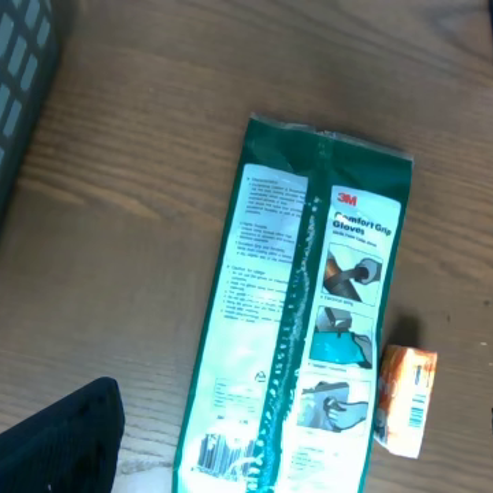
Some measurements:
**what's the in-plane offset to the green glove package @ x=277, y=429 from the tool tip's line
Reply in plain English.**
The horizontal and vertical correction to target the green glove package @ x=277, y=429 is 2.0 cm left and 17.9 cm down.

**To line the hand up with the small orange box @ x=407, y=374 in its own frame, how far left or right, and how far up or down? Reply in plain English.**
To center the small orange box @ x=407, y=374 on the tool axis, the gripper moves 7.4 cm right and 15.2 cm down.

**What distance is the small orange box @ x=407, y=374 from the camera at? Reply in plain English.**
From the viewpoint of this photo, the small orange box @ x=407, y=374 is 32.1 cm away.

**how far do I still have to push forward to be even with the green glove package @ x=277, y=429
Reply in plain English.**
The forward distance from the fingertips along the approach axis to the green glove package @ x=277, y=429 is 15.2 cm.

